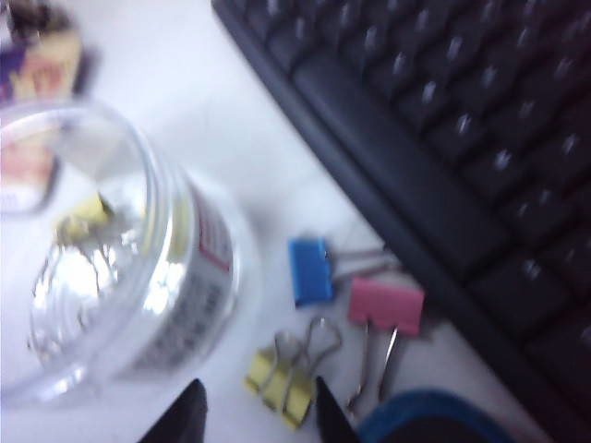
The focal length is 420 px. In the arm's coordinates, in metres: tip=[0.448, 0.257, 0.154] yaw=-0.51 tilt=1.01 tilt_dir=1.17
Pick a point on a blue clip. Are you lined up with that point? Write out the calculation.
Blue clip: pixel (308, 253)
Spot straight below the gripper: (299, 397)
Gap right in the image: about 0.002 m
Gap up in the image: about 0.052 m
Image right, in the arm's axes = (cos(yaw), sin(yaw)) = (cos(-0.51), sin(-0.51)) = (0.873, -0.488)
Image up, in the arm's axes = (-sin(yaw), cos(yaw)) = (0.488, 0.873)
Move = gap right * image right + gap up * image up = 0.002 * (0.873, -0.488) + 0.052 * (0.488, 0.873) = (0.027, 0.044) m
New position = tip + move = (0.448, 0.257) + (0.027, 0.044) = (0.475, 0.301) m
Distance to move = sqrt(0.027^2 + 0.044^2) = 0.052 m
Lined up (within 0.02 m)? 0.052 >= 0.02, so no
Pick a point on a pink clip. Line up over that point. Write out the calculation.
Pink clip: pixel (391, 306)
Spot straight below the gripper: (299, 397)
Gap right in the image: about 0.032 m
Gap up in the image: about 0.031 m
Image right, in the arm's axes = (cos(yaw), sin(yaw)) = (cos(-0.51), sin(-0.51)) = (0.873, -0.488)
Image up, in the arm's axes = (-sin(yaw), cos(yaw)) = (0.488, 0.873)
Move = gap right * image right + gap up * image up = 0.032 * (0.873, -0.488) + 0.031 * (0.488, 0.873) = (0.043, 0.011) m
New position = tip + move = (0.448, 0.257) + (0.043, 0.011) = (0.491, 0.268) m
Distance to move = sqrt(0.043^2 + 0.011^2) = 0.044 m
Lined up before the move (within 0.02 m)? 0.044 >= 0.02, so no
